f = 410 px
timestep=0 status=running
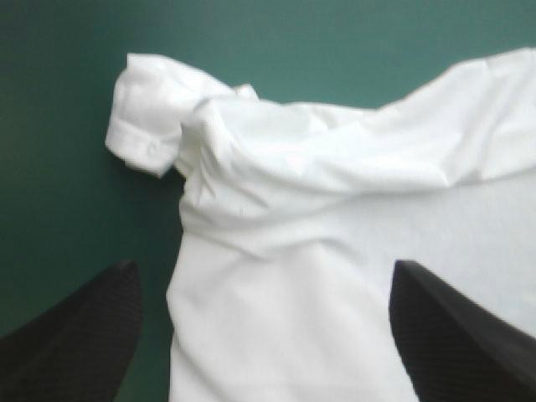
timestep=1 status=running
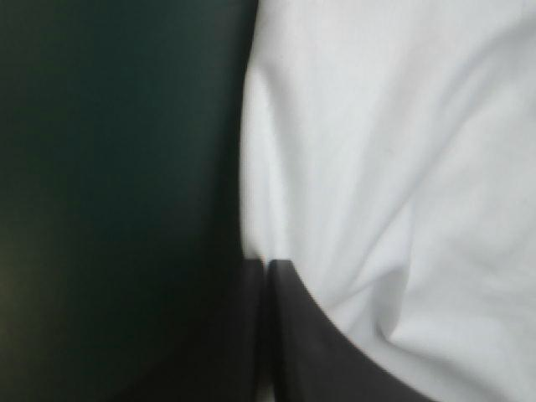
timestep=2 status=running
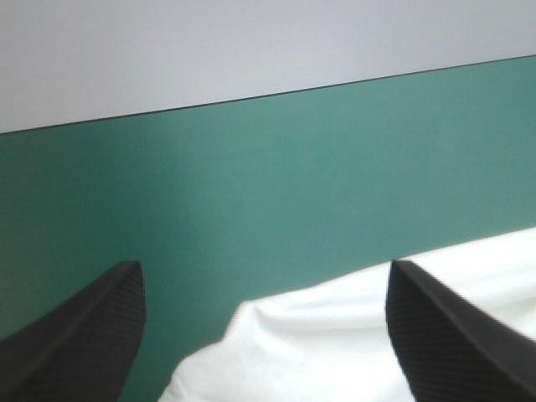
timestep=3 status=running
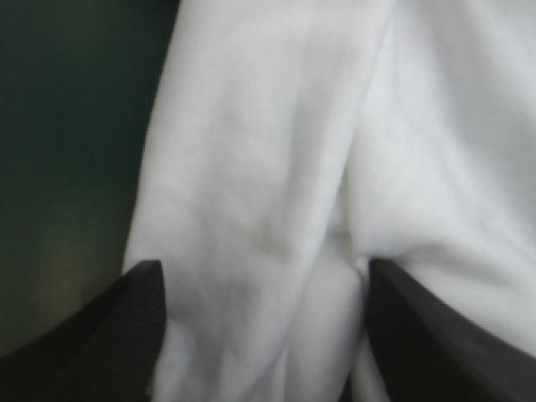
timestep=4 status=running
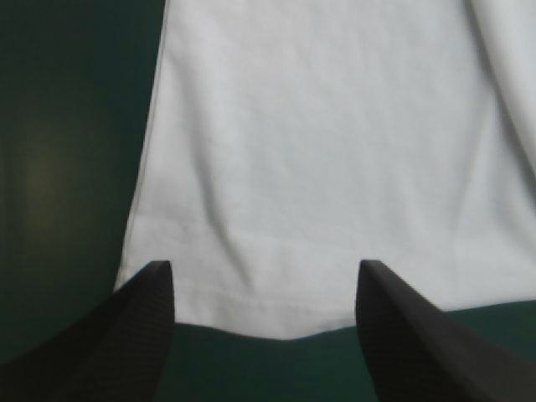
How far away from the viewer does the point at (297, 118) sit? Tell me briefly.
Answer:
Roughly 20.2 centimetres from the viewpoint.
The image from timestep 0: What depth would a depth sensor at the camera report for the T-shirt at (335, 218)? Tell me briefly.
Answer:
Close to 31.8 centimetres.
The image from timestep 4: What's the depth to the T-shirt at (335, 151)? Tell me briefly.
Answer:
Looks like 20.7 centimetres.
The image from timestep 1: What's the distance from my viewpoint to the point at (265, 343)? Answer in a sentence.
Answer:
The depth is 11.2 centimetres.
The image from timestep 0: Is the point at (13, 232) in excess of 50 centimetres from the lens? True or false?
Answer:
false
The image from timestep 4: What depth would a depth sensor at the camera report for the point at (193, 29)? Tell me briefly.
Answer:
Around 19.0 centimetres.
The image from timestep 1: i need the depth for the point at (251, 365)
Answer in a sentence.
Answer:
I'd say 7.0 centimetres.
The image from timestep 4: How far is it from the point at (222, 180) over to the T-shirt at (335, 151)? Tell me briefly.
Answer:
Looks like 5.8 centimetres.
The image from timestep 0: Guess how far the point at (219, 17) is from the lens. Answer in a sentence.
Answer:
I'd say 35.1 centimetres.
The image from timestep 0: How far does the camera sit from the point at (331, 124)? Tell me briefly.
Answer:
Looks like 32.9 centimetres.
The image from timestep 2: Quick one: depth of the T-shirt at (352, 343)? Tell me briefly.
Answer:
Close to 24.1 centimetres.
